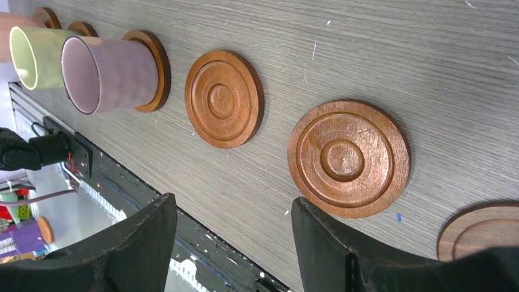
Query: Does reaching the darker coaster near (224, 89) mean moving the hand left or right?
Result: left
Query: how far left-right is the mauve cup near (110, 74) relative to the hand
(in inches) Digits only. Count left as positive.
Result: +5.5
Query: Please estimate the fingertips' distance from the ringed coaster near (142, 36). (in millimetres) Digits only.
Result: 319
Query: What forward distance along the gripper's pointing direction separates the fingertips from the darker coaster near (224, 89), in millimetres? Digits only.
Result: 194
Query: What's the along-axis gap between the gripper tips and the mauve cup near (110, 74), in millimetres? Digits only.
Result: 206
